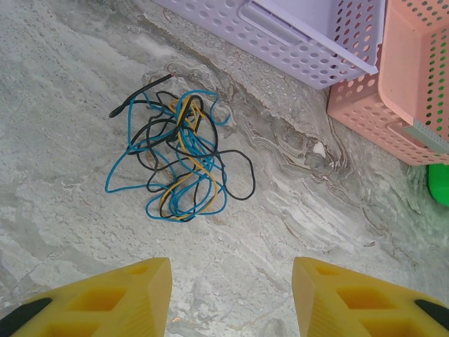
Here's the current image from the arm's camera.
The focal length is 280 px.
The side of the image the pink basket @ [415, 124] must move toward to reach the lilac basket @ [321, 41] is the left.
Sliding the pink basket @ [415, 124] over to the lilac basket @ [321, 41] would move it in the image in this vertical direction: up.
